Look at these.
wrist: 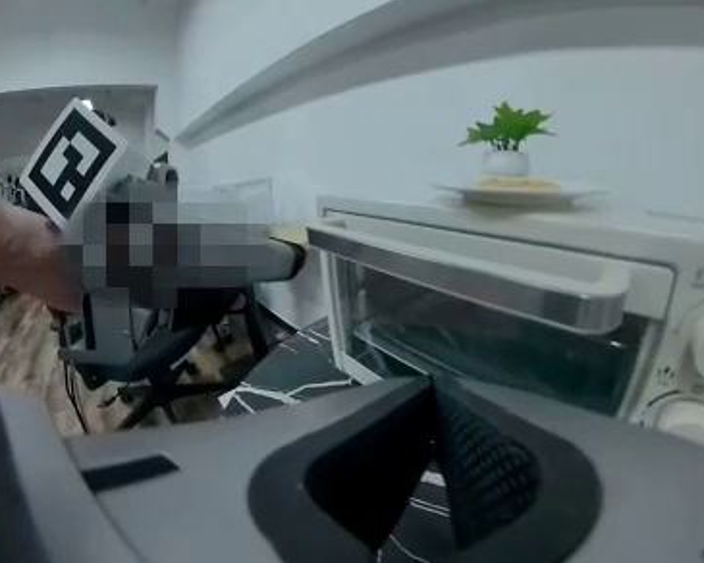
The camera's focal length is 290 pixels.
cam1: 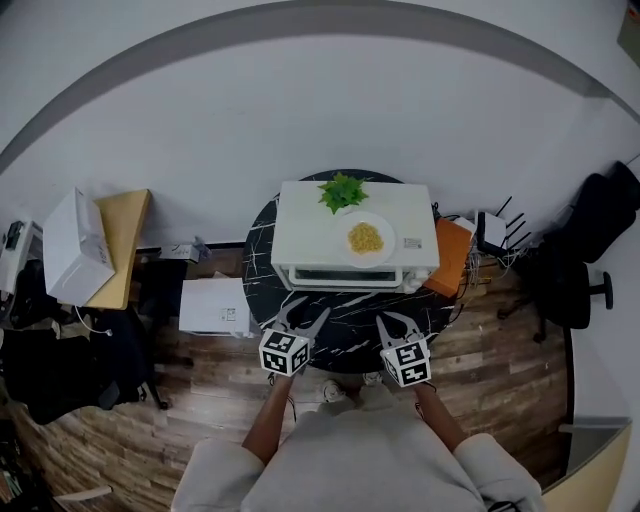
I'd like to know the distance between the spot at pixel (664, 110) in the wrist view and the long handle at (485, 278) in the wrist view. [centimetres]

65.1cm

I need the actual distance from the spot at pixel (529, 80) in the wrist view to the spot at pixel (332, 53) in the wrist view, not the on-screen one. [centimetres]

81.1cm

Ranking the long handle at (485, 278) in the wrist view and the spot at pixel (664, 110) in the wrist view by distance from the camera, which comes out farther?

the spot at pixel (664, 110) in the wrist view

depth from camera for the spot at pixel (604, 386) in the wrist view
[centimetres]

14.6cm

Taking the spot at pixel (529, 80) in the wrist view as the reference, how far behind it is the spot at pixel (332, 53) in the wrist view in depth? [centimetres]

46.4cm

